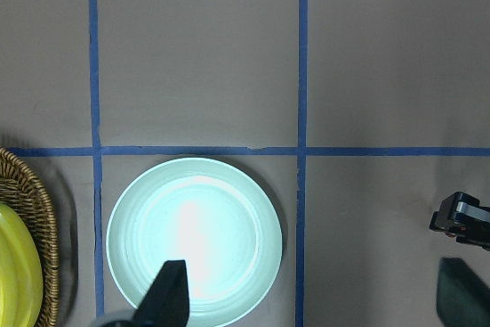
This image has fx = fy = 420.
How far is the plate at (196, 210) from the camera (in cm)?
47.5
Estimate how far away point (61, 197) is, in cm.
48.6
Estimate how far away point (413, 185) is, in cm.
49.3
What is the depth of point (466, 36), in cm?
48.2
